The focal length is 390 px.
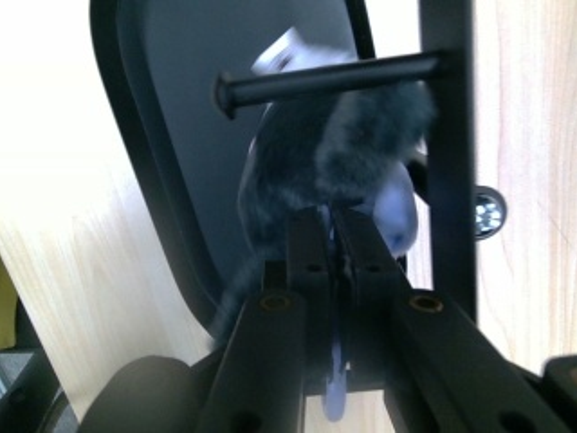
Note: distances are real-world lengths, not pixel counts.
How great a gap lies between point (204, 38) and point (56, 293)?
0.743 feet

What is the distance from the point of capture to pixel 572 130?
24.6cm

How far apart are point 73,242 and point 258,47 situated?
0.20m

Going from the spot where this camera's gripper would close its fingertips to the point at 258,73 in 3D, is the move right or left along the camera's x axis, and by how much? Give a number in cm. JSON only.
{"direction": "left", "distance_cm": 2.8}

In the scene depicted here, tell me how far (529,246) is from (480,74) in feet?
0.41

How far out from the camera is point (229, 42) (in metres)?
0.24

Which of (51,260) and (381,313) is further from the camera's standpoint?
(51,260)

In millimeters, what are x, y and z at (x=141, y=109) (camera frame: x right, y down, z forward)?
(-95, -70, 254)

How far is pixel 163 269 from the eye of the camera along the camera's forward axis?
0.30 metres

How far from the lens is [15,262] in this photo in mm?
303

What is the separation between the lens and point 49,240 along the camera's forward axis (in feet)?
0.96

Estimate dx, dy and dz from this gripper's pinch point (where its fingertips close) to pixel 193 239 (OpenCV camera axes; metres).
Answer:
(-0.078, 0.010, 0.173)

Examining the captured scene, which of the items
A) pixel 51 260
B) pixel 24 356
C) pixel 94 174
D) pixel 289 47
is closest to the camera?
pixel 289 47

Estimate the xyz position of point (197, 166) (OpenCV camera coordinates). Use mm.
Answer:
(-62, -34, 267)

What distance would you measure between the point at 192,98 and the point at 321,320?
0.21 metres

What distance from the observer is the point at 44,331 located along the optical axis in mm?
326

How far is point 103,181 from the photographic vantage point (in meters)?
0.27

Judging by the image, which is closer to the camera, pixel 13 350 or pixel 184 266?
pixel 184 266

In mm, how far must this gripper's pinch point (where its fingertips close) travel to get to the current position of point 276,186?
25

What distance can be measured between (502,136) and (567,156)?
0.147 feet

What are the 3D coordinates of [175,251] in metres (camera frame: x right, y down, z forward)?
(-0.082, 0.026, 0.288)

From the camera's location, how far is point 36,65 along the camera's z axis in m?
0.25

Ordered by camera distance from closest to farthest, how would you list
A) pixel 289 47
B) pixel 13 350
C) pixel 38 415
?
pixel 289 47, pixel 13 350, pixel 38 415

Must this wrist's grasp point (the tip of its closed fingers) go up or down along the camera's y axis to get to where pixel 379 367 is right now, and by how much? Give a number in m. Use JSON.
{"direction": "down", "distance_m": 0.024}

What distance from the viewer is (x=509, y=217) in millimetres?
267

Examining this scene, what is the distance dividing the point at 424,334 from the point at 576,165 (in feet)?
0.85

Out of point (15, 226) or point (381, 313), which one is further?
point (15, 226)
